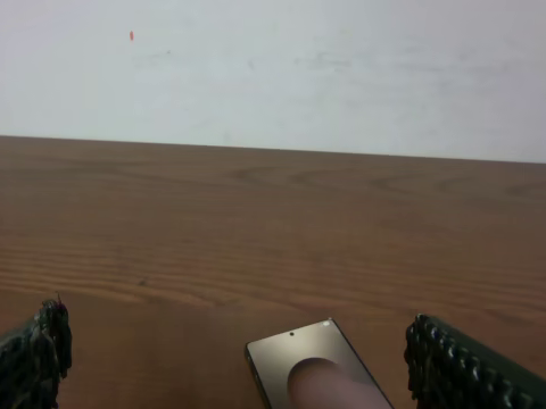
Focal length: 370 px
> Please say distance from gripper finger tip until the phone. Use mm. Roughly is fine. Leave out the unit.
188
